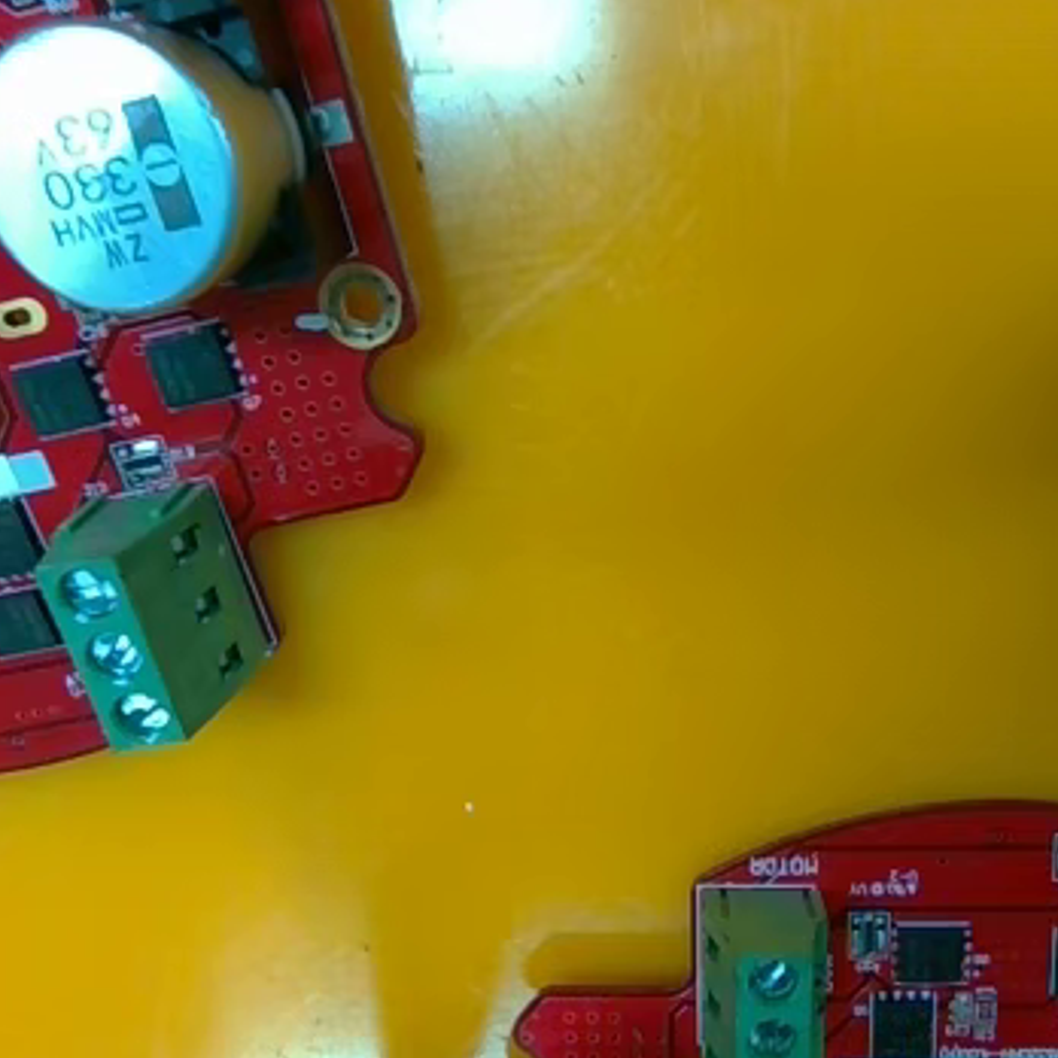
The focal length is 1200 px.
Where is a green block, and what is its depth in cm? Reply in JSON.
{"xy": [156, 618], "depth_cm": 8.5}
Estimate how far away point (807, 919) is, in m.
0.100
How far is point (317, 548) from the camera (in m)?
0.100
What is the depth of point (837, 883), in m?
0.106
